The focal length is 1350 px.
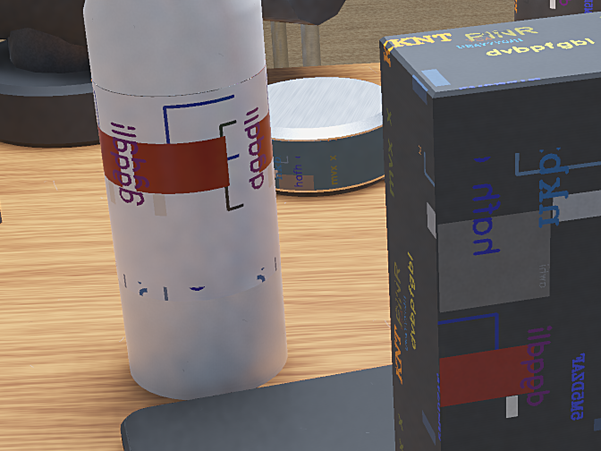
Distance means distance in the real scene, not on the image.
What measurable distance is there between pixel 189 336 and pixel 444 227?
238 mm

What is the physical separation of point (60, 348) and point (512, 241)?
0.308 m

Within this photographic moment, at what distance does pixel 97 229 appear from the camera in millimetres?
631

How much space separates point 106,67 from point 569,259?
22.7cm

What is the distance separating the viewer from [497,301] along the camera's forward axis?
25.8 cm

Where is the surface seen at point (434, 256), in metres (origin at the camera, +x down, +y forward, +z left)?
(0.006, 0.253, -0.025)

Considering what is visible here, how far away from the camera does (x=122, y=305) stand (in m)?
0.492

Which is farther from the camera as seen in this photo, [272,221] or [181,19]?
[272,221]

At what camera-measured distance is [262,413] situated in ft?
1.506

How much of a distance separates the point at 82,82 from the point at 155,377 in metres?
0.276

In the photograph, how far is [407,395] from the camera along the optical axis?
11.52 inches

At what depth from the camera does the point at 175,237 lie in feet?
1.507

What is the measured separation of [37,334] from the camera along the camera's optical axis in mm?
539

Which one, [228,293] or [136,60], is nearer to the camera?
[136,60]

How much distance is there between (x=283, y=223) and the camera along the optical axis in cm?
62.4

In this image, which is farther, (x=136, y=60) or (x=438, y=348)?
(x=136, y=60)

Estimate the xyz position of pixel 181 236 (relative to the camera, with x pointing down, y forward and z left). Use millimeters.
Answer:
(4, 459, 40)
